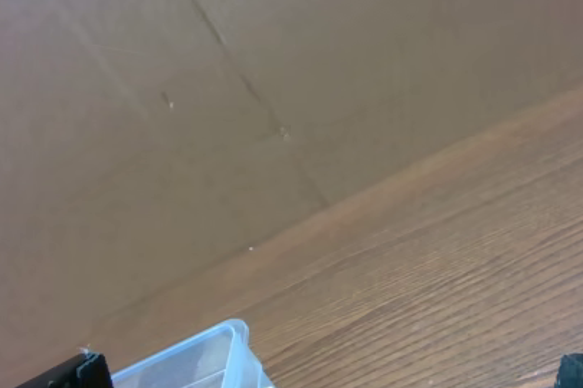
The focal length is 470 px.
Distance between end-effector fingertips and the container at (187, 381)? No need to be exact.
11 in.

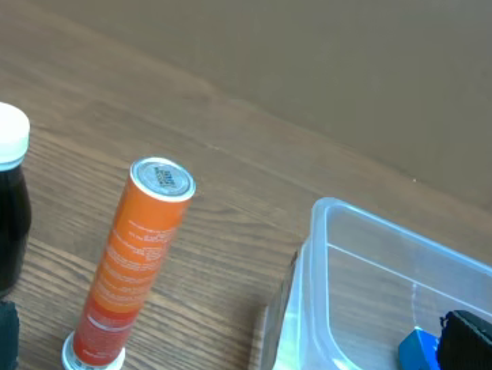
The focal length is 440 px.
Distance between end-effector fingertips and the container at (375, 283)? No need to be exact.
9 in.

